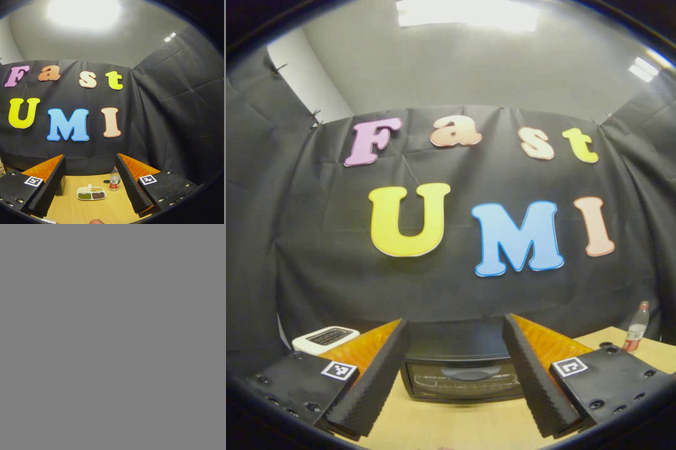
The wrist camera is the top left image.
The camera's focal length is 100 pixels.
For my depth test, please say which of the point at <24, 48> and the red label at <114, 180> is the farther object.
The point at <24, 48>.
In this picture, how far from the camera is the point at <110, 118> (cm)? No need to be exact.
85 centimeters.
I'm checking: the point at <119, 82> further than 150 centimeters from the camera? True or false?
False.
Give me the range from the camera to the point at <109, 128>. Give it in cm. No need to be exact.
82 centimeters.
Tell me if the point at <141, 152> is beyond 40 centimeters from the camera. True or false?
True.
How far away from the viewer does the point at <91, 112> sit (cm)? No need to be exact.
81 centimeters.
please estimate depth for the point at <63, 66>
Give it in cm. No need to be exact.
87 centimeters.
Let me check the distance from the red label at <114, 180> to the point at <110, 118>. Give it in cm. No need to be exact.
55 centimeters.
